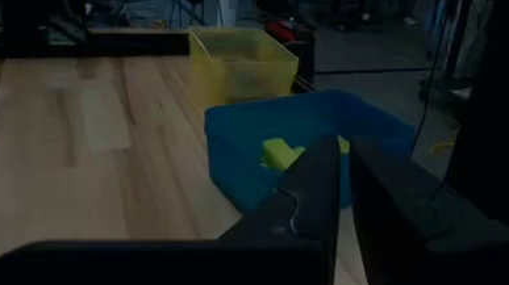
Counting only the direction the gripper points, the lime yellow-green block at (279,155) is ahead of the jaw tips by 10.6 inches.
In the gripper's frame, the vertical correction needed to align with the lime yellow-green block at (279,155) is 6.3 inches down.
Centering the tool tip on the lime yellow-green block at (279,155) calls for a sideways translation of 1.3 inches to the left.
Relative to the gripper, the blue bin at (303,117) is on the left.
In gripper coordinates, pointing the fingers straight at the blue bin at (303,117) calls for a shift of 0.4 inches to the left and 6.1 inches down.
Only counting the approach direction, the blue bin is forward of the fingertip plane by 13.6 inches.
